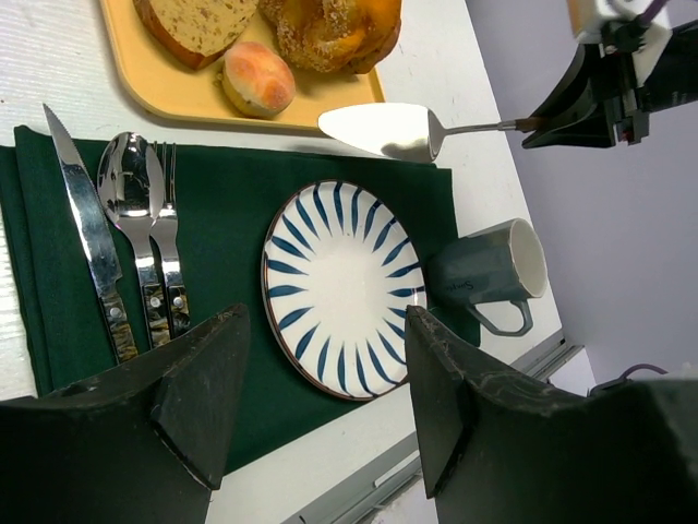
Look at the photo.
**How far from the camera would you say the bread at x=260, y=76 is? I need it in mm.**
354 mm.

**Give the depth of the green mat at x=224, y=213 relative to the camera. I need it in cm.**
32.9 cm.

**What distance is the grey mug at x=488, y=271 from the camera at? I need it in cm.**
43.2 cm.

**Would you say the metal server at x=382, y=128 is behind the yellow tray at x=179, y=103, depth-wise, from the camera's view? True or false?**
True.

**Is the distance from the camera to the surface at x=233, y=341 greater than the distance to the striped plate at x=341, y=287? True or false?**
False.

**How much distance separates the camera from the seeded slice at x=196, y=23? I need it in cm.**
33.7 cm.

